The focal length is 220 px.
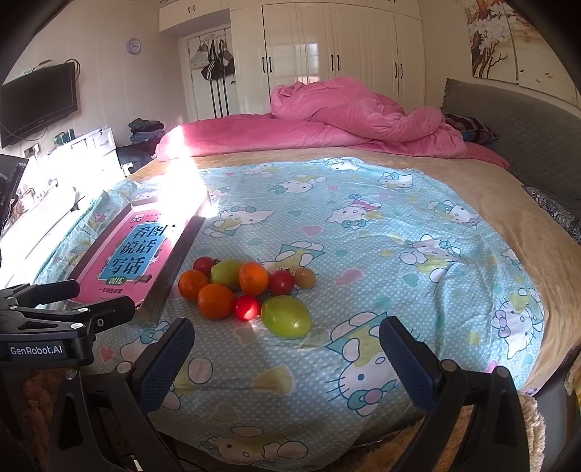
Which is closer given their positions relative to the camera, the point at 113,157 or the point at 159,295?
the point at 159,295

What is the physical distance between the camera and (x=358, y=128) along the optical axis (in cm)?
64.7

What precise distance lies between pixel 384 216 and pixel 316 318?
0.246 metres

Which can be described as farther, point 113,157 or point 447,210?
point 113,157

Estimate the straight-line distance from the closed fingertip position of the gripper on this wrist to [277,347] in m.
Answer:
0.095

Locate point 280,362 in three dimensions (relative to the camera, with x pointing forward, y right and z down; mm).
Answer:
(194, -8, 102)

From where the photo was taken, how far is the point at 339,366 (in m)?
0.183

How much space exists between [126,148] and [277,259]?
1936 millimetres

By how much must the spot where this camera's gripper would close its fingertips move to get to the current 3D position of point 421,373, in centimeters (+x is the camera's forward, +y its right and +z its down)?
(-6.7, 4.8, 0.7)

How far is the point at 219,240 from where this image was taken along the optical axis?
1.150 ft

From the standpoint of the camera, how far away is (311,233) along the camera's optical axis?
35.0 centimetres

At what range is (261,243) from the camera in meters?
0.341

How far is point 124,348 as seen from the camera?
0.669 feet

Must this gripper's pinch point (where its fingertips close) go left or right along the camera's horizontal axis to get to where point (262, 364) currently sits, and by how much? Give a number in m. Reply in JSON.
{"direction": "left", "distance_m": 0.025}

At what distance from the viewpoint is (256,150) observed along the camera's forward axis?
2.610ft

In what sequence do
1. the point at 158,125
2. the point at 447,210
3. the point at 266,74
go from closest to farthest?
1. the point at 447,210
2. the point at 158,125
3. the point at 266,74

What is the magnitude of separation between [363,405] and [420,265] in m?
0.203

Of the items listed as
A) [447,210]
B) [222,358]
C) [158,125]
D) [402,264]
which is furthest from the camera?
[158,125]

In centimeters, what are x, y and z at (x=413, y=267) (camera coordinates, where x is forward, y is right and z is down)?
(27.0, 17.0, 1.8)

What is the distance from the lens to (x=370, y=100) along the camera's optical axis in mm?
636

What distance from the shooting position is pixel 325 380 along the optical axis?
17.7 centimetres

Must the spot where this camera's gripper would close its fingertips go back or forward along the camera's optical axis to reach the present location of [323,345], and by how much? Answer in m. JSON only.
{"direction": "forward", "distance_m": 0.071}

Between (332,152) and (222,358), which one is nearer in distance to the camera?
(222,358)

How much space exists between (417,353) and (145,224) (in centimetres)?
49.7

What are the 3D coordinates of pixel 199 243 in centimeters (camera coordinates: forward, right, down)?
(35.0, -14.6, -1.8)

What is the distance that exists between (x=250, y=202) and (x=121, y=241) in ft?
0.942

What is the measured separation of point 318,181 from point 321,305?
0.351 m
